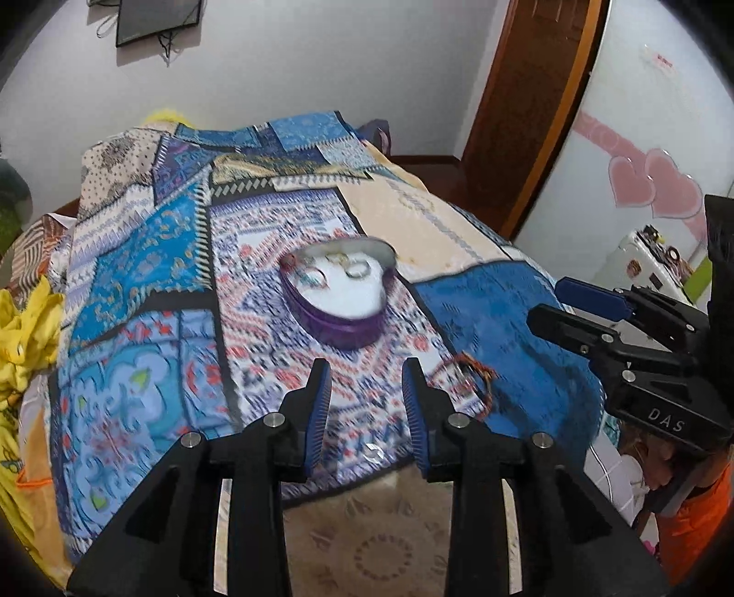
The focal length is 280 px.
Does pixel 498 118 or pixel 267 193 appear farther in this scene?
pixel 498 118

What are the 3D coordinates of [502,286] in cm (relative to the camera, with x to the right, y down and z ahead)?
(14.1, -1.0, 27.1)

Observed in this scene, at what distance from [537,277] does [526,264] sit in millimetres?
29

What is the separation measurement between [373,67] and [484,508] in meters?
1.80

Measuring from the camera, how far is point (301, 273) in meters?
0.23

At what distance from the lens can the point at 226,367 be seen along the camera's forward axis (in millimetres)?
157

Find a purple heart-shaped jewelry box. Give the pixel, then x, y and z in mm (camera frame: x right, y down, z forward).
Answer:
[342,322], at (-17, 18, 188)

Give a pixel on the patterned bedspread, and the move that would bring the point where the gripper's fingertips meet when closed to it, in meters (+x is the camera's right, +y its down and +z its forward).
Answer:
(152, 257), offset (-0.216, -0.073, 0.090)

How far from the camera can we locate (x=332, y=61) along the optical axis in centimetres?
110.4

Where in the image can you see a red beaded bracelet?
[477, 377]

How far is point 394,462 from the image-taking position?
145 mm

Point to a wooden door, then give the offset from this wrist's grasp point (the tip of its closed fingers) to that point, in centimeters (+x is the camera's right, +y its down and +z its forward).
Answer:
(528, 106), offset (104.0, -125.8, 116.0)

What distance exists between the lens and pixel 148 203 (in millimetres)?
359

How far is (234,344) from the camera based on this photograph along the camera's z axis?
0.575ft

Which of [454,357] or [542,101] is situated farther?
[542,101]

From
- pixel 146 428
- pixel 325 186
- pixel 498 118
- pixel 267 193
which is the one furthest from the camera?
pixel 498 118

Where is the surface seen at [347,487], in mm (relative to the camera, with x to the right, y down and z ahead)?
(-11, 106, 130)

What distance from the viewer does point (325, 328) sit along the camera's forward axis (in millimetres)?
196

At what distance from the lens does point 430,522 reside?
11.7cm

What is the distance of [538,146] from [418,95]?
850mm

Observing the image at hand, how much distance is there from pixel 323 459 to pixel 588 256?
1172 millimetres
